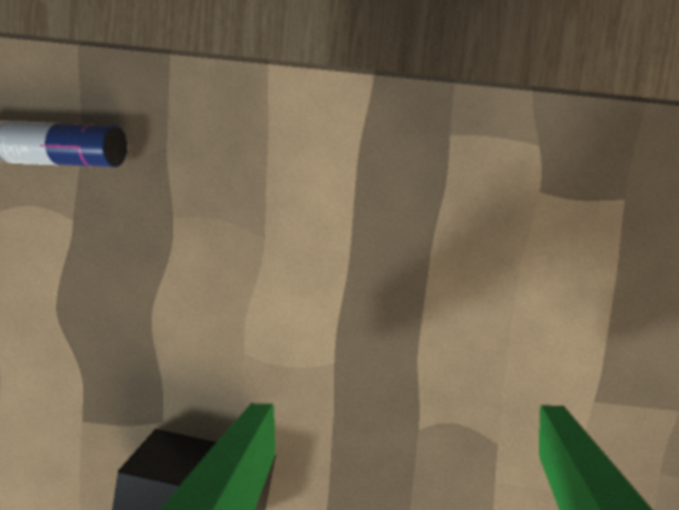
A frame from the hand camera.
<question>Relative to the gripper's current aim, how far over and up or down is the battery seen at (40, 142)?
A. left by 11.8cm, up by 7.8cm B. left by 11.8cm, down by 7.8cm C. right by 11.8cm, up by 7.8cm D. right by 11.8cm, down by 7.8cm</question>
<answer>A</answer>
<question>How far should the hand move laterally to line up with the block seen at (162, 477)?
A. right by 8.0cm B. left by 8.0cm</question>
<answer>B</answer>
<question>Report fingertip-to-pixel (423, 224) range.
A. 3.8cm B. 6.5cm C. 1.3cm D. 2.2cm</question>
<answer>B</answer>
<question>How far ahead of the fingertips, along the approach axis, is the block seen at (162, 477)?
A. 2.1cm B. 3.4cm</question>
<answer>A</answer>
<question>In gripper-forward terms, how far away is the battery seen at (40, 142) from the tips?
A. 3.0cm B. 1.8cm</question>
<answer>A</answer>
